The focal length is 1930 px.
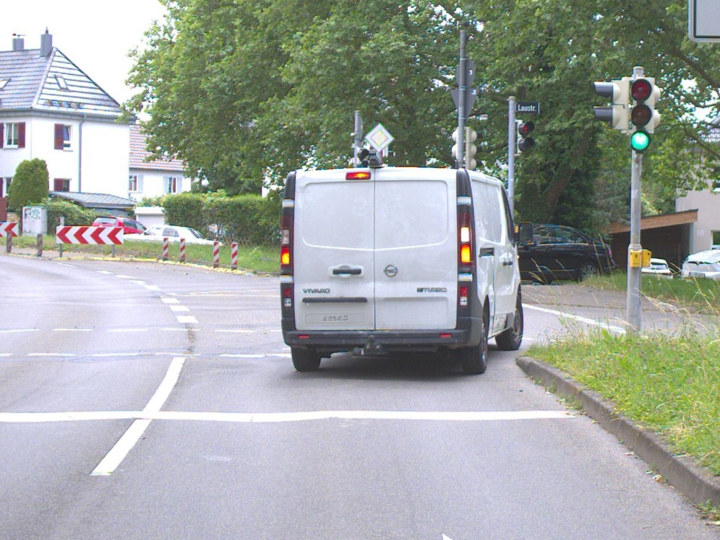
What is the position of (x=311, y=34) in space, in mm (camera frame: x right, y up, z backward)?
(-1400, 6764, -55683)

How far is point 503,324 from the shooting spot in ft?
61.1

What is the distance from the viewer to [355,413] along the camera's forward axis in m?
14.9

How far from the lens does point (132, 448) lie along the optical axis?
12.7 meters

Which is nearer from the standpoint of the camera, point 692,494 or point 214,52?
point 692,494

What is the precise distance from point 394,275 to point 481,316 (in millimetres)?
877

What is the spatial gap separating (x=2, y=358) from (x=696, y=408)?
10052 mm

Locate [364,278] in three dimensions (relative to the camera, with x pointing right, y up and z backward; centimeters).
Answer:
(4, -8, -1731)

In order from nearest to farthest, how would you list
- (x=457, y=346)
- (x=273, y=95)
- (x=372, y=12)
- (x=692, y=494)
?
(x=692, y=494), (x=457, y=346), (x=372, y=12), (x=273, y=95)

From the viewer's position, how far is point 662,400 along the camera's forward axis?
43.3 feet

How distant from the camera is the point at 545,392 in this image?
1671cm

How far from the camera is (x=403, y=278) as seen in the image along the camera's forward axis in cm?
1729

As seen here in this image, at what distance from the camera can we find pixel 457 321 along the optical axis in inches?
679

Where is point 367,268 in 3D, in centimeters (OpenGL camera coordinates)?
(7, 1, -1735)

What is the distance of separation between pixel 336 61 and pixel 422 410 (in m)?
35.5

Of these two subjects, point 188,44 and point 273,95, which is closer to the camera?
point 273,95

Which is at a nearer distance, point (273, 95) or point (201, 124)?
point (273, 95)

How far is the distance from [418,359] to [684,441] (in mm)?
6088

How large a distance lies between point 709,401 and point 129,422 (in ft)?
14.0

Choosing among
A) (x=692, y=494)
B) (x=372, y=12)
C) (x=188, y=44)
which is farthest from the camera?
(x=188, y=44)

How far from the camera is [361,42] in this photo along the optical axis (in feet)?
166

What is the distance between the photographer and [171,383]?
17466 mm

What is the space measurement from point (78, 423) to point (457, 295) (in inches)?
167
